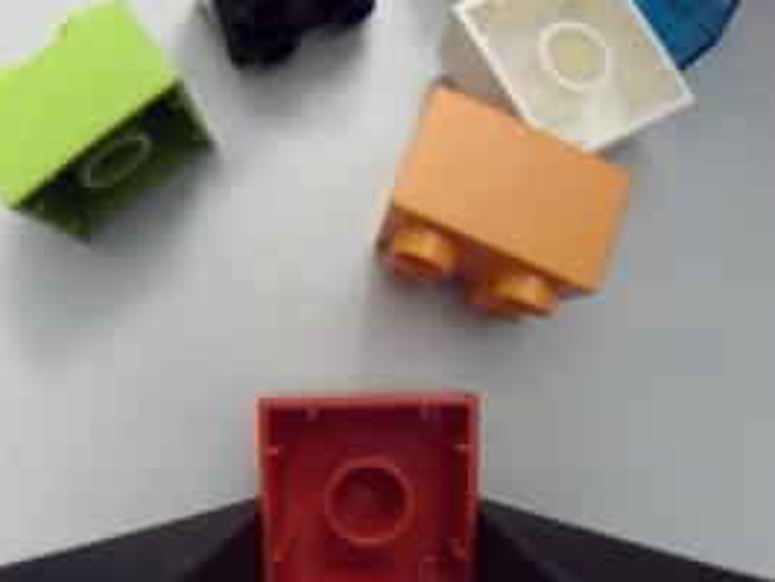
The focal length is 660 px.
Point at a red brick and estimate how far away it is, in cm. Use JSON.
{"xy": [369, 492], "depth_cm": 9.0}
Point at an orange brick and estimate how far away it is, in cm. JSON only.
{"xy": [504, 194], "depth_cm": 8.7}
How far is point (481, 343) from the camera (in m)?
0.118
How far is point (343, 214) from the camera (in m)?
0.117
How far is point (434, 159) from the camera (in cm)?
8.7
